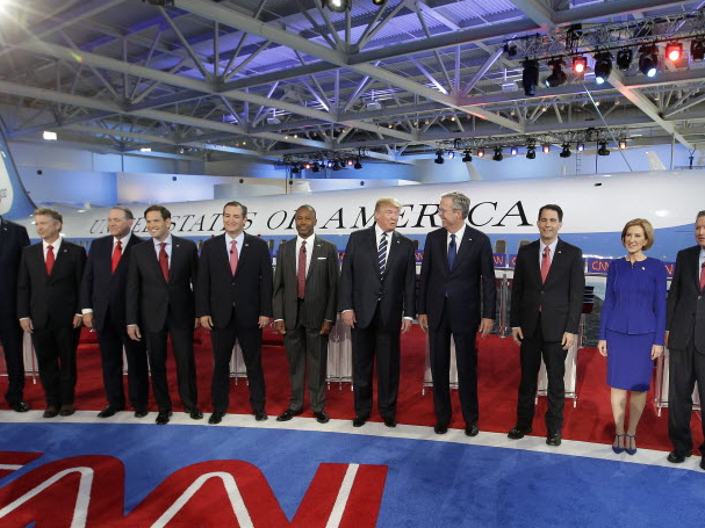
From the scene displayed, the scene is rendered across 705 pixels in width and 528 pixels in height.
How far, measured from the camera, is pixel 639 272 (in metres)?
3.70

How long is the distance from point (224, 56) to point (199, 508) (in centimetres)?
1260

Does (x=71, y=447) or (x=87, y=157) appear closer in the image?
(x=71, y=447)

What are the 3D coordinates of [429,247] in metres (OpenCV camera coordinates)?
(0.70, -0.15, 4.32)

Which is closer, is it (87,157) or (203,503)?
(203,503)

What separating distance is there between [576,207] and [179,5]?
6575 mm

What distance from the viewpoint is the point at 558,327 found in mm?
3962

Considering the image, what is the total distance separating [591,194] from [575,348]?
270 centimetres

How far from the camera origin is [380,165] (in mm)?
32782

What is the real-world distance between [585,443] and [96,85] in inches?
692

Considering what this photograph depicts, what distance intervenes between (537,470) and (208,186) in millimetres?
27492

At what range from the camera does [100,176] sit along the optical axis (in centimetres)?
2500

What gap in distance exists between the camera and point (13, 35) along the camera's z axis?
10.6 m

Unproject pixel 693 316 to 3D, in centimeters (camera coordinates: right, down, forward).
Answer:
(268, 41, 360)

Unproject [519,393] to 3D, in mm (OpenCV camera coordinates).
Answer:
(1506, 1153, 4298)

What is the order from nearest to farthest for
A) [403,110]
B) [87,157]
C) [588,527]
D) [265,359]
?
[588,527] → [265,359] → [403,110] → [87,157]

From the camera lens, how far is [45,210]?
201 inches

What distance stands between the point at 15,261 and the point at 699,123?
70.9ft

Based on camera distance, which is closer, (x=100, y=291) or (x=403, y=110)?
(x=100, y=291)

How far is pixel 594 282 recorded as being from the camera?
6.13 metres

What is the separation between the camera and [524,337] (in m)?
4.16

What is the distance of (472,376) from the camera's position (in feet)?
14.3

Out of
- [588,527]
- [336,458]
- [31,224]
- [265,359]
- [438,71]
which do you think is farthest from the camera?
[438,71]
